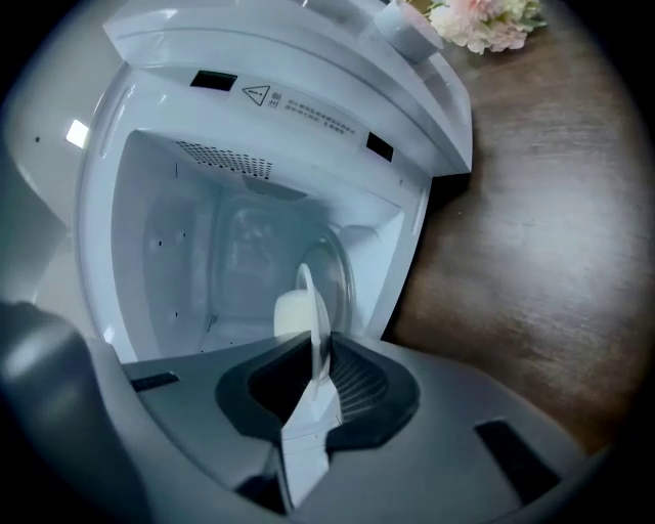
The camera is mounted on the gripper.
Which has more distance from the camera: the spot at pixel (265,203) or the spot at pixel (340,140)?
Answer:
It would be the spot at pixel (265,203).
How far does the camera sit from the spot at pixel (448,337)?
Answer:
The spot at pixel (448,337) sits about 9.8 centimeters away.
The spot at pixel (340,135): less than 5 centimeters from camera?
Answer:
No.
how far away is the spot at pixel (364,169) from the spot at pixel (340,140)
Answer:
About 2.3 centimeters apart.
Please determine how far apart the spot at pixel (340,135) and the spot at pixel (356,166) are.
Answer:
Approximately 2.0 centimeters.
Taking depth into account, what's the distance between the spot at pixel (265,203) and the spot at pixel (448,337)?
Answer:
I get 34.6 centimeters.
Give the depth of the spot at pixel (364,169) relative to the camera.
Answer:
Its depth is about 8.6 centimeters.
